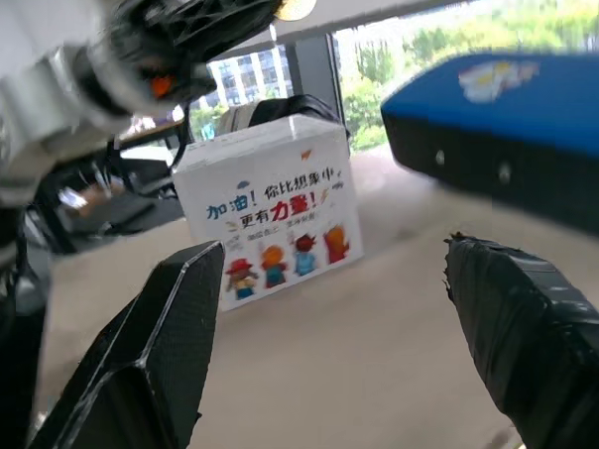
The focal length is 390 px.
Q: How far into the scene is point [473, 248], counting from the camera?
A: 0.089 m
Q: What's the z-distance of point [145, 420] from the camera?
A: 0.063 m
Q: Point [53, 84] or point [323, 286]: which one is nearer the camera?
A: point [53, 84]
Q: camera to point [34, 68] distance pls
A: 0.240 m
Q: How far back is point [8, 130] relative to point [593, 317], as seen by the camera?
A: 0.185 m
Q: how far apart point [473, 248] and point [34, 68]
A: 0.276 m
